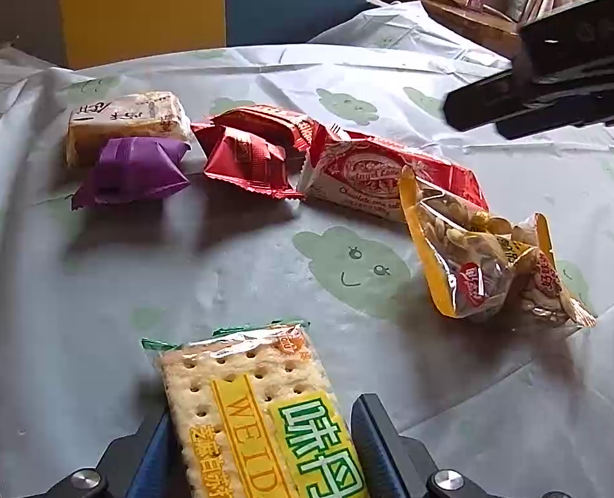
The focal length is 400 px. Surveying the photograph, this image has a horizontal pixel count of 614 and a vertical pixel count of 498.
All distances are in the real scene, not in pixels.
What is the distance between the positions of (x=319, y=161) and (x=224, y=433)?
0.502 ft

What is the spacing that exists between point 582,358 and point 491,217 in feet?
0.27

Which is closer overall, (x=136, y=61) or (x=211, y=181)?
(x=211, y=181)

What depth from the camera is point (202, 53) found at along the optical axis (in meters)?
0.38

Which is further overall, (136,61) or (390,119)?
(136,61)

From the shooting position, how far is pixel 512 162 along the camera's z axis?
0.963 ft

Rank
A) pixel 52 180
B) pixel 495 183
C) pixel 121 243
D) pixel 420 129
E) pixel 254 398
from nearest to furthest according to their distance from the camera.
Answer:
pixel 254 398 → pixel 121 243 → pixel 52 180 → pixel 495 183 → pixel 420 129

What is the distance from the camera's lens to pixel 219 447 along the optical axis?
9.0 centimetres

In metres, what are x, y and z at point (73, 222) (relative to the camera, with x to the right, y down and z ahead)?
(-0.114, -0.016, 0.172)

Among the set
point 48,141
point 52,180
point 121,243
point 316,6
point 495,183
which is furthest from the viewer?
point 316,6

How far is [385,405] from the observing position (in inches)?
5.00

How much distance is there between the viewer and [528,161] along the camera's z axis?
303 millimetres

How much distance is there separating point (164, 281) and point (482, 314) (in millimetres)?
131

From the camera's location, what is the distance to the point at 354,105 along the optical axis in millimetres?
314

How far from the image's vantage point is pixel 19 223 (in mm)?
169

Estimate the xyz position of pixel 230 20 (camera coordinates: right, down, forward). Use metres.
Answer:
(-0.161, -0.538, 0.807)

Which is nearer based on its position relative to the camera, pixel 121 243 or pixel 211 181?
pixel 121 243

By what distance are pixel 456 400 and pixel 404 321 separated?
1.52 inches

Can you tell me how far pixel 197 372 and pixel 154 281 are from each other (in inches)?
2.38

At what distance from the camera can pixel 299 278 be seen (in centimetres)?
16.6

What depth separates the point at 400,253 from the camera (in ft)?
0.61

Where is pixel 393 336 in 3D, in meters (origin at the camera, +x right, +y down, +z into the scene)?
(0.034, 0.034, 0.150)

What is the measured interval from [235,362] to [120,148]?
0.12 meters
